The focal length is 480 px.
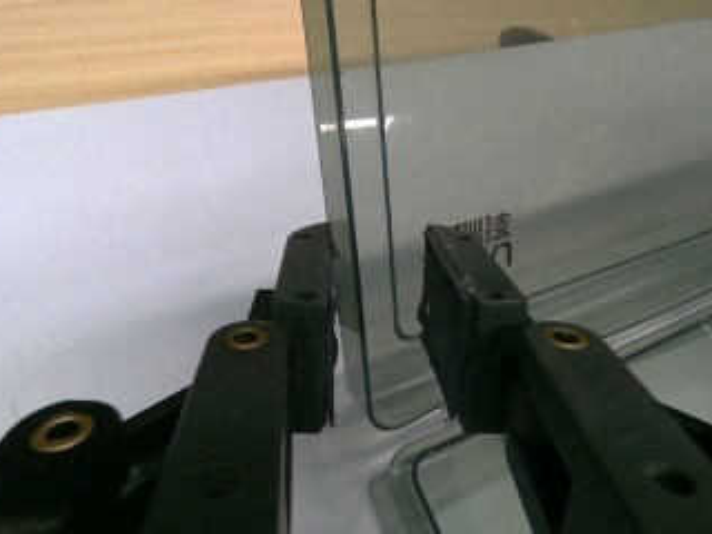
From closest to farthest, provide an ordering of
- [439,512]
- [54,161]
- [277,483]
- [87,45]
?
[277,483], [439,512], [54,161], [87,45]

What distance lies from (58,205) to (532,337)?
0.145 metres

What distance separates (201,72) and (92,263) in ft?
0.383

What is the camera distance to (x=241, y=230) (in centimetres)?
16.1

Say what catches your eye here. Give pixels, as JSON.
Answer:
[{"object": "lid", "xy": [588, 165]}]

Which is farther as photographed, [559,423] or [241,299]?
[241,299]

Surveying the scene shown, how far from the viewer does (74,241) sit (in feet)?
0.477

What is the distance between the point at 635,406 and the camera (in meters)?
0.061

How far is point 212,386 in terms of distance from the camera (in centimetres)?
6.5

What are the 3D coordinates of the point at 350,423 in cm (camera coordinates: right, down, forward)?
(-0.2, 4.5, 13.9)

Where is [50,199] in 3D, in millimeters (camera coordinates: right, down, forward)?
(-96, -21, 150)

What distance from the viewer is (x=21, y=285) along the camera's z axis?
13.5cm

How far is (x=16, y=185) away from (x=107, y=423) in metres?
0.124

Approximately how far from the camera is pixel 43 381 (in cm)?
12.5

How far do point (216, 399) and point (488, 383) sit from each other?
46mm

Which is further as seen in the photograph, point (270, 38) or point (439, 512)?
point (270, 38)

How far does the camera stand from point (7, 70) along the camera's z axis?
194 mm

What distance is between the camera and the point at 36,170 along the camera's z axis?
6.04 inches
